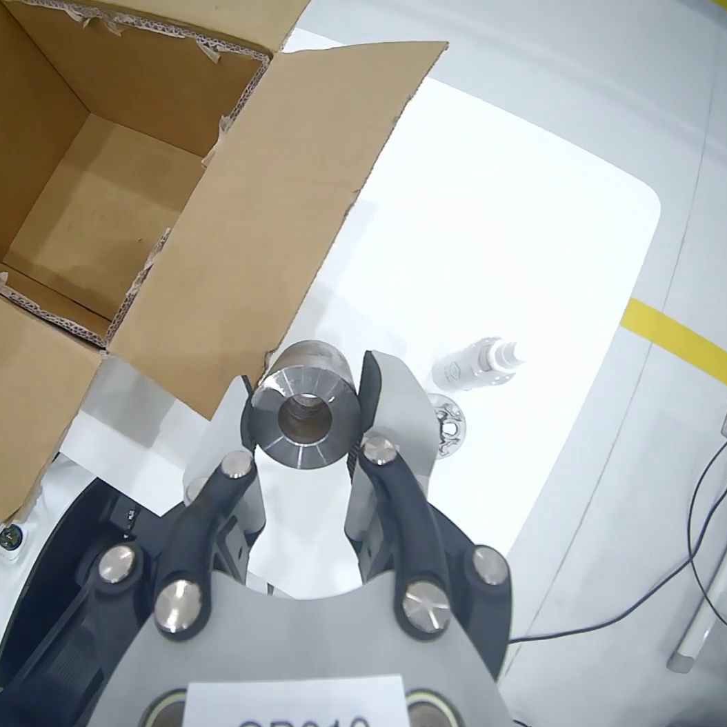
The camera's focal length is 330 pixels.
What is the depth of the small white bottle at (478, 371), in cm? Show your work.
Actual size ≈ 3.6 cm
Edge pixels: (468, 346), (484, 387)
Apparent size = √((484 - 468)² + (387 - 346)²) = 44 px
Distance = focal length × actual size / apparent size = 330 × 3.6 / 44 = 27.0 cm
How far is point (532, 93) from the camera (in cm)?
103.0
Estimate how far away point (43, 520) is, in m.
0.621
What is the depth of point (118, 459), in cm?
36.8
